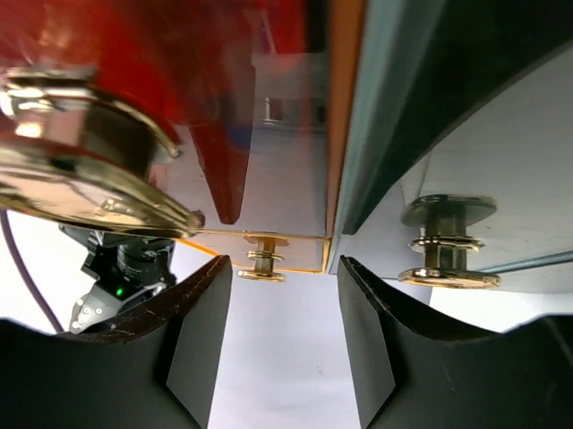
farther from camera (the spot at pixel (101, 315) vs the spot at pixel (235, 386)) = the spot at pixel (235, 386)
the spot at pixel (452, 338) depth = 6.2 cm
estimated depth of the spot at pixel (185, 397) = 8.4 cm
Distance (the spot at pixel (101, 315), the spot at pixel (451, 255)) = 32.7 cm
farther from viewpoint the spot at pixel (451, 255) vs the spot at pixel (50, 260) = the spot at pixel (50, 260)
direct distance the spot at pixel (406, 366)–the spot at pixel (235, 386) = 64.8 cm
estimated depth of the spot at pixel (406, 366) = 6.4 cm
